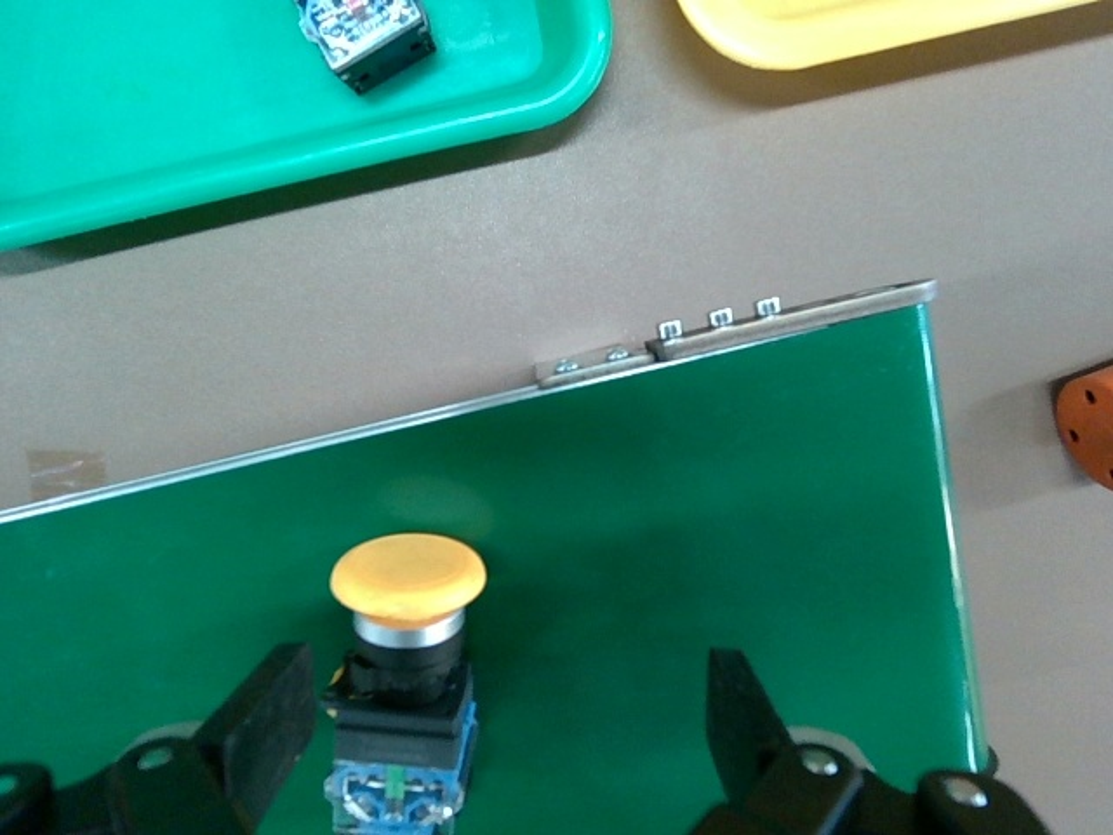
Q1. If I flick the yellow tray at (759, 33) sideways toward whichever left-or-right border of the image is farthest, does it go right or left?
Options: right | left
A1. left

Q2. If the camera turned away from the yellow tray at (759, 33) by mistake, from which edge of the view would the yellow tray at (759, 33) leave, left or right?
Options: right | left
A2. right

